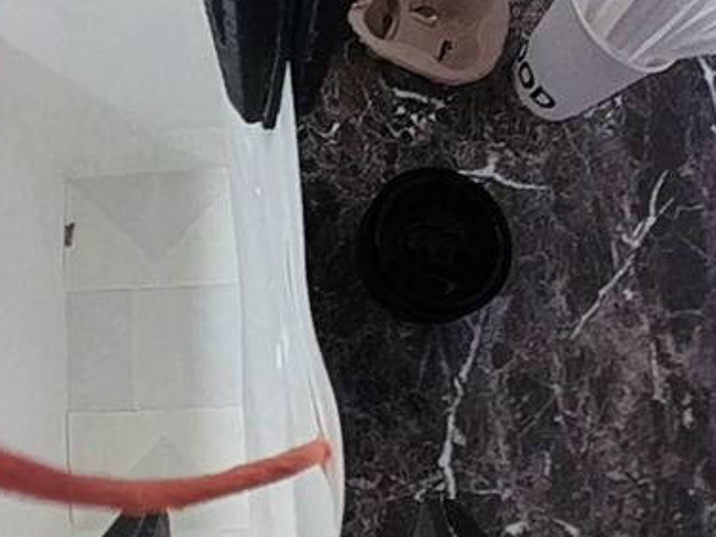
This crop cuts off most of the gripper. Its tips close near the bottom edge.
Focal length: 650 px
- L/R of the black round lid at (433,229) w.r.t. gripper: right
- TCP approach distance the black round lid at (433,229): 0.276 m
